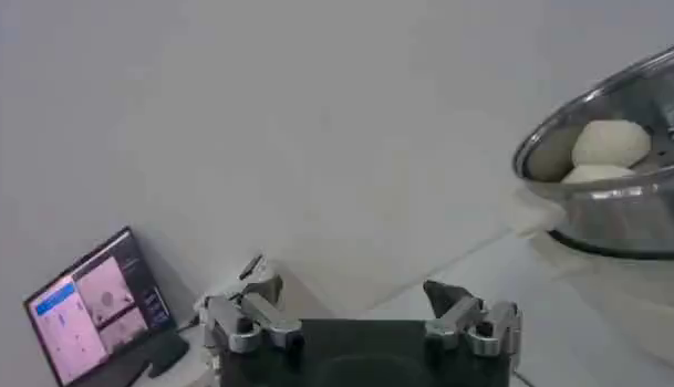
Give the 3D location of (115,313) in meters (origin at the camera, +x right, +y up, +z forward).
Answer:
(-0.505, -0.274, 0.825)

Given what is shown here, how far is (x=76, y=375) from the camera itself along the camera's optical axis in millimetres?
856

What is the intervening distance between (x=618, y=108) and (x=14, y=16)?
1126 millimetres

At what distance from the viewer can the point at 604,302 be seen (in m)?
0.365

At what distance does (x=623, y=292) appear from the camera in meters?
0.328

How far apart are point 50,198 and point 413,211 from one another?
0.865m

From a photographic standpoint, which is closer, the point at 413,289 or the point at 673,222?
the point at 673,222

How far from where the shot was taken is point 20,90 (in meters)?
0.827

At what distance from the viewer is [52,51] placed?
2.590ft

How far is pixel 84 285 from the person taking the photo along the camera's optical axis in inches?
33.24

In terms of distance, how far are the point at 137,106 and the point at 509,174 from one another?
78.2cm

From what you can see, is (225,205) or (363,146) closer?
(363,146)

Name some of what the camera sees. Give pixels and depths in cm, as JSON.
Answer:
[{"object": "steamer", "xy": [615, 201], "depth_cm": 26.6}]

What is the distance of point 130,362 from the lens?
723 millimetres

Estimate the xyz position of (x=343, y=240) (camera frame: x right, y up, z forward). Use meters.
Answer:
(0.014, -0.101, 0.785)

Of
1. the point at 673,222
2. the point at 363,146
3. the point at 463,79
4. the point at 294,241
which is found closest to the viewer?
the point at 673,222

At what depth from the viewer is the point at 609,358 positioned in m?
0.391

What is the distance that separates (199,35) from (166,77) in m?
0.115
